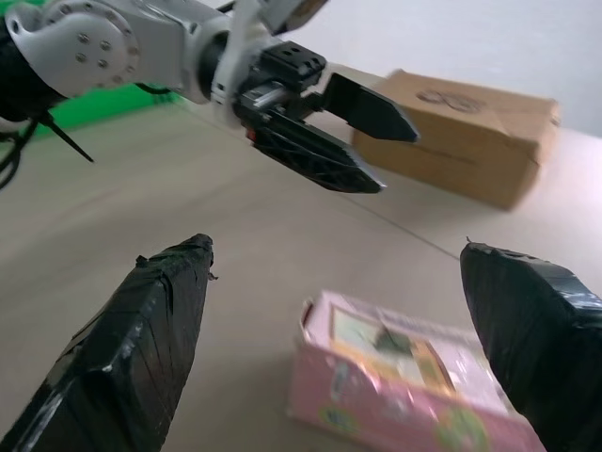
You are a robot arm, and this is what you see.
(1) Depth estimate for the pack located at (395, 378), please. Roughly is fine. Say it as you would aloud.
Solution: Seven inches.
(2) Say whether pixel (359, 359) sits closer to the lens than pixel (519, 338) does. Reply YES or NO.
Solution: NO.
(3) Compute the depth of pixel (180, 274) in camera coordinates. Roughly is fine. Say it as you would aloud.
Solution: Three inches.
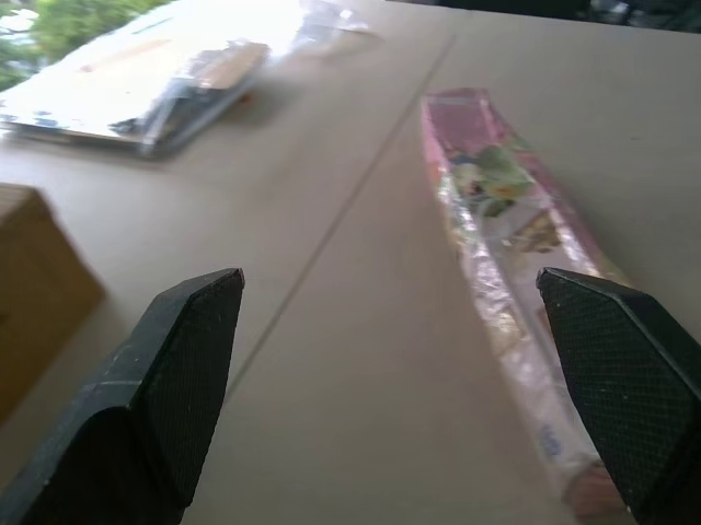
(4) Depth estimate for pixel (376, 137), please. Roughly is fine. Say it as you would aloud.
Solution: Sixteen inches.
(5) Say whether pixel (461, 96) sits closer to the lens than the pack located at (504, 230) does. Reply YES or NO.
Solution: NO.
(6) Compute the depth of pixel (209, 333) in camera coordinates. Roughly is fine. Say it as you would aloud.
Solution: Three inches.
